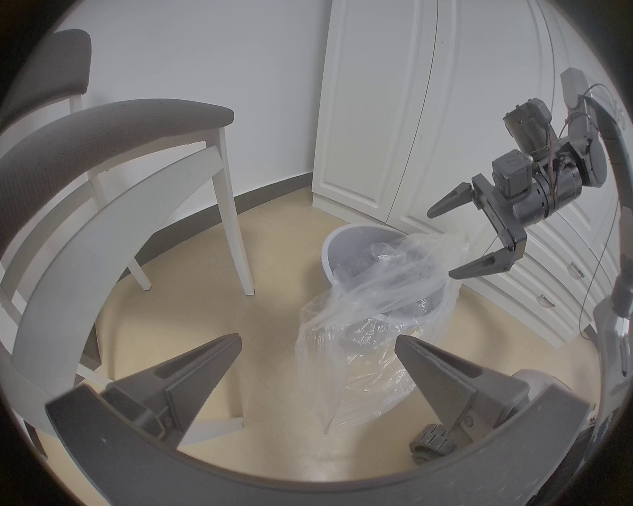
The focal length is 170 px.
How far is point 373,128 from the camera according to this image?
1.678ft

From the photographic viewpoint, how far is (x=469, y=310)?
19.28 inches

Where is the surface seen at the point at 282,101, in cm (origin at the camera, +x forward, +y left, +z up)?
(62.4, 15.8, 71.5)

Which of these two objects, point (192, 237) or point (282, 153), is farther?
point (282, 153)

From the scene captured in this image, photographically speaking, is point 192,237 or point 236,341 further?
point 192,237

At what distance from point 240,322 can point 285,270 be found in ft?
0.712

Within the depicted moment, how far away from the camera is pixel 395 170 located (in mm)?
548

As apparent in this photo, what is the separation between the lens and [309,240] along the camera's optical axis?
68.8 cm

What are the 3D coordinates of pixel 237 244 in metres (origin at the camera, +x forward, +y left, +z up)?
(0.350, 0.170, 0.021)

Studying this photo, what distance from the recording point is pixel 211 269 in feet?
1.721

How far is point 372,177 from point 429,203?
23.7cm

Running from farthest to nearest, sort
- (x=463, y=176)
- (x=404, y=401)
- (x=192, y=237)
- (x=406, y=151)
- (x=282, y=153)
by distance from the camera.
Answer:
(x=282, y=153) → (x=192, y=237) → (x=406, y=151) → (x=463, y=176) → (x=404, y=401)

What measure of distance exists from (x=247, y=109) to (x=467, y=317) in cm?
116.4

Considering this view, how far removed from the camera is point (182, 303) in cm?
41.6

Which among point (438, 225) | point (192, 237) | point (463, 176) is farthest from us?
point (192, 237)

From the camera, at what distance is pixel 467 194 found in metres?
0.179

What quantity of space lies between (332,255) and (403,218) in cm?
46.3

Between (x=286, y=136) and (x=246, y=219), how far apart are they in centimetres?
47.7

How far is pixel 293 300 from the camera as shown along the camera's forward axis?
1.574 feet

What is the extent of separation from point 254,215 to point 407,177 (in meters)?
0.684

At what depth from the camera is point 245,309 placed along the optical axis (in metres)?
0.439

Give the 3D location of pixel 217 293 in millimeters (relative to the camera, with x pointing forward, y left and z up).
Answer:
(463, 297, -116)

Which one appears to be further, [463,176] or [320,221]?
[320,221]
